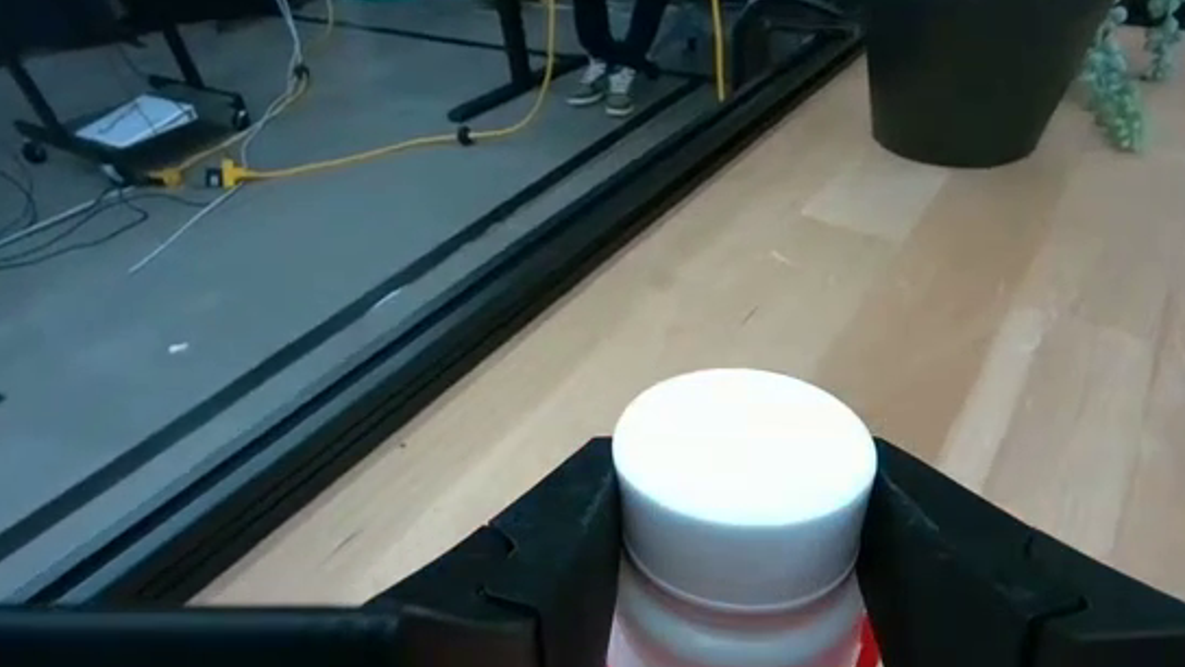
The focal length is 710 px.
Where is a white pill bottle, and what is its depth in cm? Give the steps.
Position in the image: (746, 463)
Edges: (626, 551), (854, 555)
Size in the image = sqrt((854 - 626)**2 + (555 - 551)**2) = 228 px
Real size ~ 2.9 cm
Distance from the camera = focal length * real size / size in the image = 710 * 2.9 / 228 = 9.0 cm
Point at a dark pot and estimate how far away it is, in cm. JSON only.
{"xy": [983, 16], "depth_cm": 27.8}
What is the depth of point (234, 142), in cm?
260.4
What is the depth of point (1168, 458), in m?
0.191
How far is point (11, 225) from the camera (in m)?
2.222
